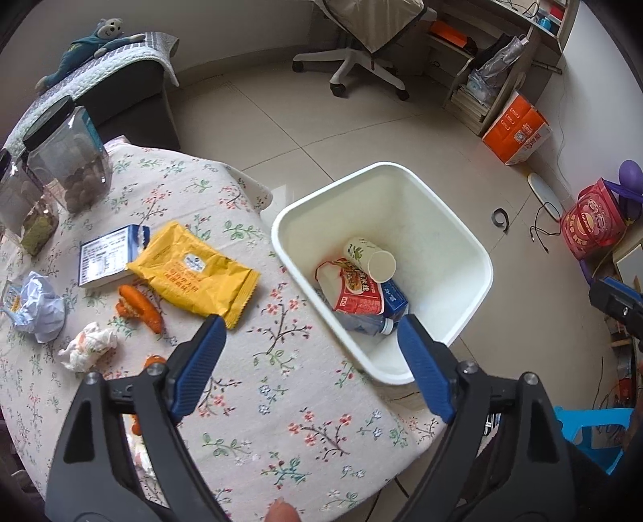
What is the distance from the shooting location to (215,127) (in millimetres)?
732

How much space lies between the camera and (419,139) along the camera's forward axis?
0.802 metres

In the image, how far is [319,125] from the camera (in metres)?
0.769

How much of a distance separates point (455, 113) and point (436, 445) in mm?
1348

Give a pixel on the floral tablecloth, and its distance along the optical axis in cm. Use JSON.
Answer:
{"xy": [281, 394], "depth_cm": 18.6}

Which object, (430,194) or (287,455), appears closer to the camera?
(287,455)

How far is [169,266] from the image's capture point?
0.214 meters

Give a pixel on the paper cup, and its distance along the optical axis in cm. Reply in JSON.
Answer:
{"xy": [370, 259], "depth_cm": 40.1}

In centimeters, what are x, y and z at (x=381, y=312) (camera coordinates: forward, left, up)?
(45.2, -13.7, -11.6)

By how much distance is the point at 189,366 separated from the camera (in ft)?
0.237

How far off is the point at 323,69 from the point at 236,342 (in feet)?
4.261

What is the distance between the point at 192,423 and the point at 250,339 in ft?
0.331

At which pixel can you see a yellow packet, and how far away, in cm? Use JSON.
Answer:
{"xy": [197, 271], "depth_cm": 22.2}

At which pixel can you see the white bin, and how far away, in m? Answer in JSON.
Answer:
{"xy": [478, 261], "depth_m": 0.275}

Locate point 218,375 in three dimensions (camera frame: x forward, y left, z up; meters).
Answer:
(0.188, 0.081, -0.108)

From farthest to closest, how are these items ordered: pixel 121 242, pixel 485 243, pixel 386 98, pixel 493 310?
pixel 386 98
pixel 485 243
pixel 493 310
pixel 121 242

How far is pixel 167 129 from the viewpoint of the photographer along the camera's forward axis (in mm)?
529

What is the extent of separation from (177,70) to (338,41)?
862 millimetres

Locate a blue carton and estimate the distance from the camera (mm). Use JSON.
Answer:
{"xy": [396, 299], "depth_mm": 447}

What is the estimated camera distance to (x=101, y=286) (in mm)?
207

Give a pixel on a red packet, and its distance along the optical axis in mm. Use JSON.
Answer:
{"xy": [358, 291], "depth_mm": 402}

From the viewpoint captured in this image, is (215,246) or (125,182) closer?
(215,246)

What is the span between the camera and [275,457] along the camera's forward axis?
158 mm
